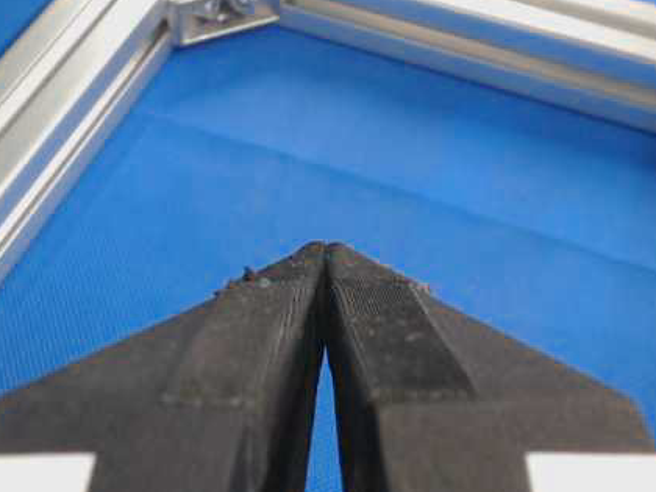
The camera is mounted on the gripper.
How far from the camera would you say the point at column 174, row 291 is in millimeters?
282 mm
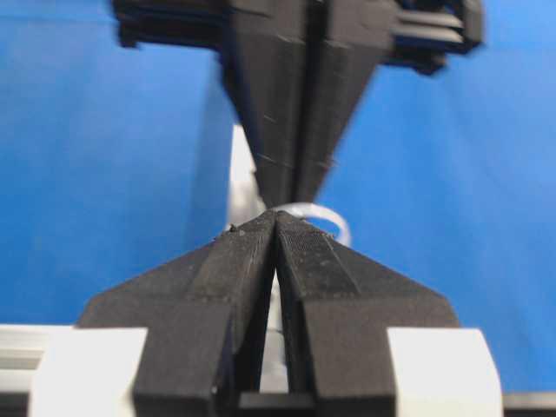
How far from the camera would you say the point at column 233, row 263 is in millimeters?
99 mm
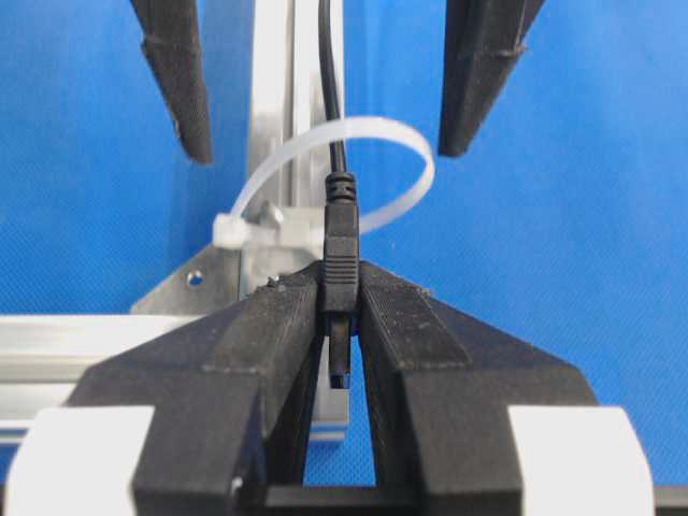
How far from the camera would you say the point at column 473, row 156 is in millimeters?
247 mm
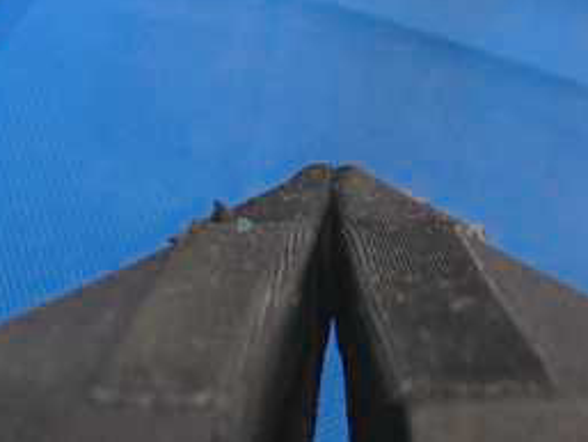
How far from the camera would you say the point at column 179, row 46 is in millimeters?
305 mm
